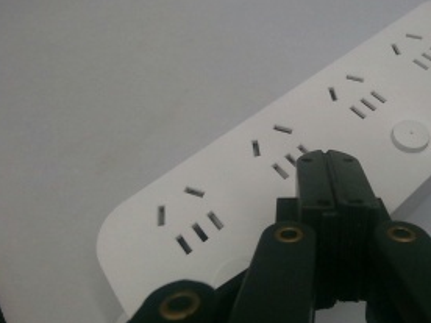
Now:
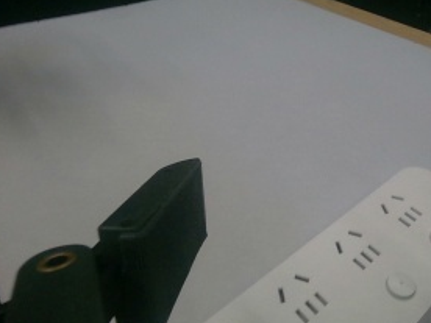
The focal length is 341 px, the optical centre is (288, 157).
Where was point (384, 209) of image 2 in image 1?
[396, 50]
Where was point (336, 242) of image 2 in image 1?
[329, 88]
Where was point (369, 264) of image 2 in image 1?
[371, 113]
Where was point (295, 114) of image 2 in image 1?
out of view
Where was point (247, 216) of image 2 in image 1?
[224, 72]
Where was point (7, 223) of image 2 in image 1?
out of view
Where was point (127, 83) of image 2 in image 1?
out of view
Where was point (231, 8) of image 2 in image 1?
out of view
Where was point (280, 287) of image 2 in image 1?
[254, 141]
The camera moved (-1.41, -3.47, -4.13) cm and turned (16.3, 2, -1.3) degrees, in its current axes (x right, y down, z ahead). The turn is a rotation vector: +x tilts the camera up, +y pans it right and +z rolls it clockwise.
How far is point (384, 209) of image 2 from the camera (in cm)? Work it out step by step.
Match in image 1: (396, 50)
Lens distortion: small
Corrected for the turn = (396, 50) rotated by (-16.3, -2, 1.3) degrees = (380, 153)
Disparity in y = 153 - 209 = -56 px
Pixels from centre = 153 - 157 = -4 px
Depth = (focal length * move down - pixels from centre * move ahead) / disparity = (341 * (-3.47) - (-4) * (-4.13)) / (-56) = (-1183.27 - 16.52) / (-56) = -1199.79 / (-56) = 21.4 cm
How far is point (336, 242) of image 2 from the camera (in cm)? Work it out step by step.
Match in image 1: (329, 88)
Lens distortion: small
Corrected for the turn = (329, 88) rotated by (-16.3, -2, 1.3) degrees = (317, 187)
Disparity in y = 187 - 242 = -55 px
Pixels from centre = 187 - 157 = 30 px
Depth = (focal length * move down - pixels from centre * move ahead) / disparity = (341 * (-3.47) - 30 * (-4.13)) / (-55) = (-1183.27 - (-123.9)) / (-55) = -1059.37 / (-55) = 19.3 cm
